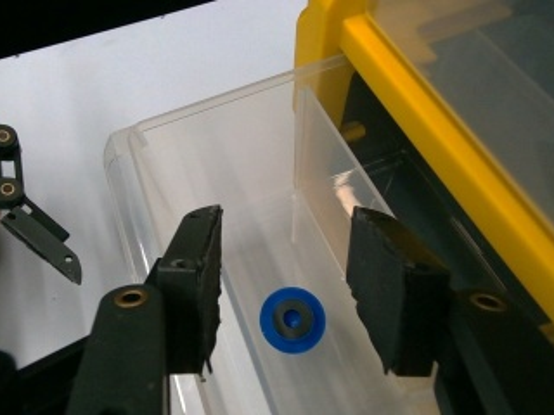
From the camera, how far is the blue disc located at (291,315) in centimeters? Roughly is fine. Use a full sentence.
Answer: The image puts the blue disc located at (291,315) at a depth of 17 centimetres.
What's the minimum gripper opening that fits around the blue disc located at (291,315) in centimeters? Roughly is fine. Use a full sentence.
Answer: The width of the blue disc located at (291,315) is 3 centimetres.
